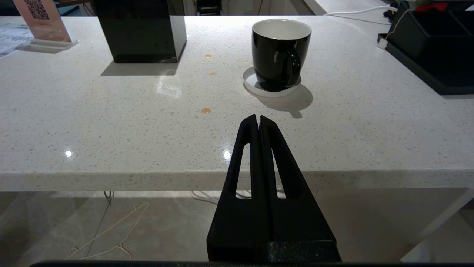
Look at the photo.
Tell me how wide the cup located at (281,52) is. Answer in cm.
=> 8.4 centimetres
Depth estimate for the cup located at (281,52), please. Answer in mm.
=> 346 millimetres
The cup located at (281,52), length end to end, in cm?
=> 12.0 centimetres
